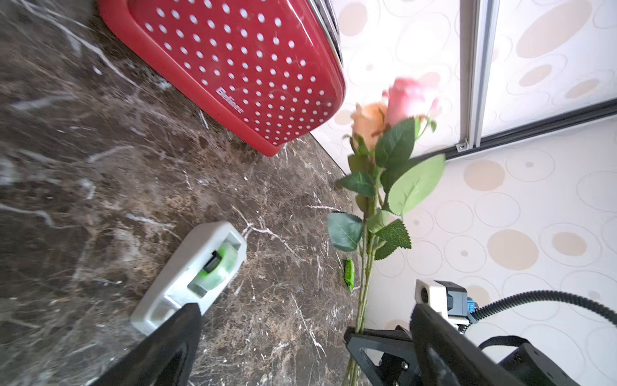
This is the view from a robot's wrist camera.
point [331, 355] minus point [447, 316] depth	24.0 cm
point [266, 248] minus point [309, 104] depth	6.4 cm
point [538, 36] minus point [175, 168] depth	17.7 cm
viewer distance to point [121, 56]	24.2 cm
